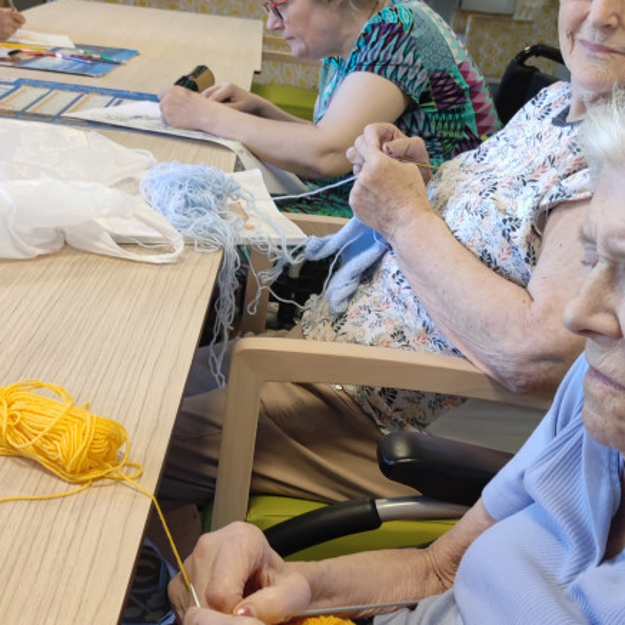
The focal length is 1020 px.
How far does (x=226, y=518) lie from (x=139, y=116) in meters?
1.09

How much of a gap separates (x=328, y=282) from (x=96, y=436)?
101 cm

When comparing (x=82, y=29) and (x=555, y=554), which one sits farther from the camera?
(x=82, y=29)

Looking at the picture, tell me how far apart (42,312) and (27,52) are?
1878mm

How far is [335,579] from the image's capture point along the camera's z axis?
1.13 metres

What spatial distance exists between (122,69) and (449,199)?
1431mm

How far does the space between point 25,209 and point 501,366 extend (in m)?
0.65

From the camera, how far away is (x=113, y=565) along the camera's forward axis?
2.45 feet

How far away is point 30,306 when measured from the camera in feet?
3.77

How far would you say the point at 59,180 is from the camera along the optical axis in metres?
1.42

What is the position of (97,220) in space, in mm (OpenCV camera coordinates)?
(-290, -123, 1350)

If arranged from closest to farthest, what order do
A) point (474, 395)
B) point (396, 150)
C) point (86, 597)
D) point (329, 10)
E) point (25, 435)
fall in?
point (86, 597)
point (25, 435)
point (474, 395)
point (396, 150)
point (329, 10)

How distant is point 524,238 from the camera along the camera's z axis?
54.9 inches

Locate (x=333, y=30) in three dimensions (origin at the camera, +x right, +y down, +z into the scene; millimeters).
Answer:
(49, -637, 2273)

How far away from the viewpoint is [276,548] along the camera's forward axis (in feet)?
4.12

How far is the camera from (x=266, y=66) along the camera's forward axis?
16.3ft

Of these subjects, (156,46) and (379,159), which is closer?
(379,159)

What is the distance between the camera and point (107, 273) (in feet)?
4.25

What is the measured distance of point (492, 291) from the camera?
4.51 ft

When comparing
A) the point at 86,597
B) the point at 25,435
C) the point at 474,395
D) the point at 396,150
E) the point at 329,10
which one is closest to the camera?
the point at 86,597

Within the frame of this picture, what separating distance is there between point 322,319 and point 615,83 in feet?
2.07

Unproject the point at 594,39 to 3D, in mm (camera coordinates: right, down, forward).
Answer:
(393, -383, 1436)

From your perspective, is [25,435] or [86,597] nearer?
[86,597]
